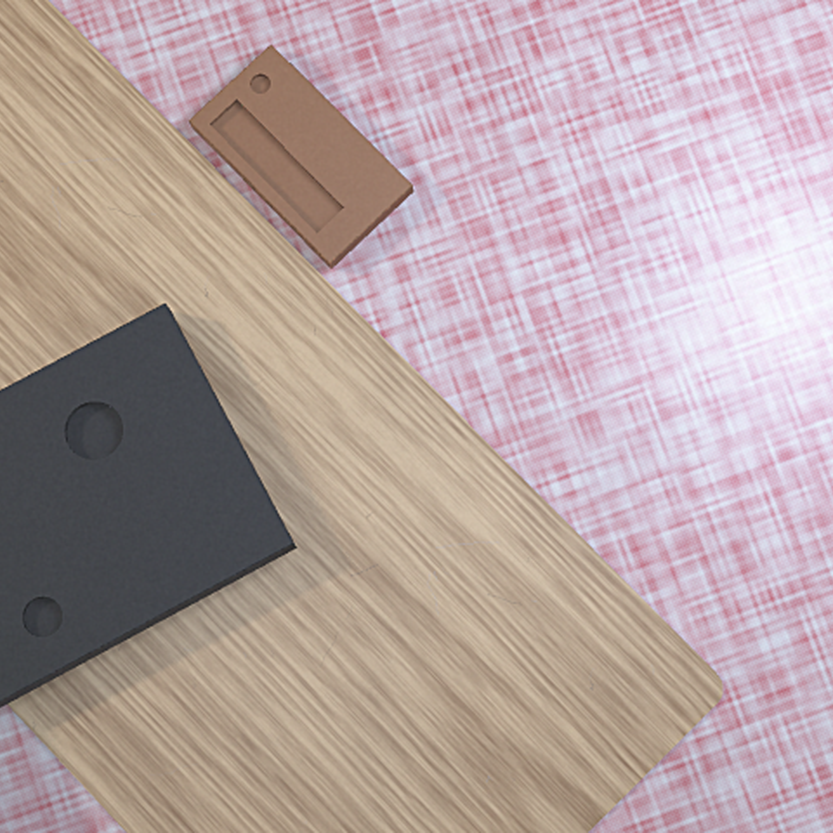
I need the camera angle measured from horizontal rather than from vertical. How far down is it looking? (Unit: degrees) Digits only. 80
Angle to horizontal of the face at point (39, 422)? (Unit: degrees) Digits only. 0
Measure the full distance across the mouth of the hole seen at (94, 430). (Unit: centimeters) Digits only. 2.6
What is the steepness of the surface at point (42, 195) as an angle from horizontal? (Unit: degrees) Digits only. 0
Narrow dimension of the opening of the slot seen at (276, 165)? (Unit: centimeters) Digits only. 1.7
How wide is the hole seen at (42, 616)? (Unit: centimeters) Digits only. 1.8
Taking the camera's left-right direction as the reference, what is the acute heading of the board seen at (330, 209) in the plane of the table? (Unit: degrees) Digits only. 46
